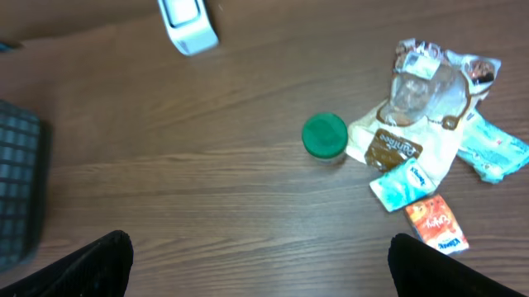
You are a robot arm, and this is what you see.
1. How far do the fingertips need to slide left or right to match up with the green lid?
(A) left 8.7 centimeters (B) right 8.7 centimeters
B
2. Distance from the jaw tips to the green lid along the approach axis?
(A) 52.3 centimeters (B) 28.4 centimeters (C) 96.4 centimeters
B
